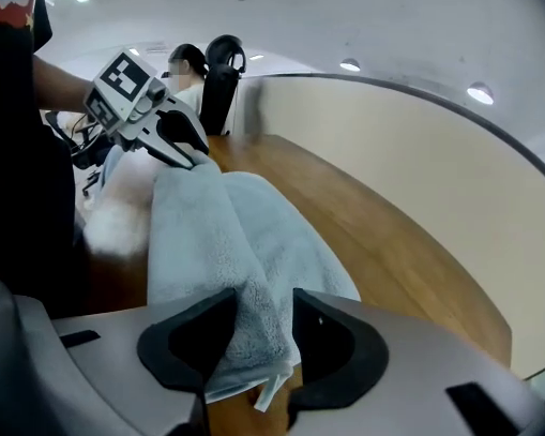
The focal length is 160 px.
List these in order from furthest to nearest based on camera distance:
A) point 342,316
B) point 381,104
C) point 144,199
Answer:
1. point 381,104
2. point 144,199
3. point 342,316

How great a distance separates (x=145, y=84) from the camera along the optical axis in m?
0.130

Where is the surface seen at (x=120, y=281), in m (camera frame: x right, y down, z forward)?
(-0.156, 0.068, 0.121)

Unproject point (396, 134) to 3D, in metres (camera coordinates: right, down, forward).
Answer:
(0.298, -0.193, 0.308)

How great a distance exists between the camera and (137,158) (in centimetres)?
32.1

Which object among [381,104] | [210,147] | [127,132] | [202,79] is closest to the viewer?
[127,132]

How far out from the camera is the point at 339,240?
233 mm

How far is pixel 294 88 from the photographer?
528mm

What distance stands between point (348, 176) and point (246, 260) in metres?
0.418

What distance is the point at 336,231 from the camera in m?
0.246

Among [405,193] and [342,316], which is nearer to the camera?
[342,316]

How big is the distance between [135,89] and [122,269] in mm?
214

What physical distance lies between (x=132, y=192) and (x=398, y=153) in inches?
22.29

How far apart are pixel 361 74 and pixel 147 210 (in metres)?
0.600

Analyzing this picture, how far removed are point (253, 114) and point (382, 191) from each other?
2.610 feet

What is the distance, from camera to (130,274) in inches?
5.11

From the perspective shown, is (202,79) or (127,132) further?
(202,79)

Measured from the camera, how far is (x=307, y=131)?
0.537 metres

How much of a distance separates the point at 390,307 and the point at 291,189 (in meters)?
0.254

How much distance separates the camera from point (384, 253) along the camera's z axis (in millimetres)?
226

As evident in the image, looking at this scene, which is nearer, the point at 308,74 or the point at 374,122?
the point at 374,122

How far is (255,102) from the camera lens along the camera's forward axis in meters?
0.779

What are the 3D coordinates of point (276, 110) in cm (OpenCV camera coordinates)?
(2.6, -48.5, 65.1)
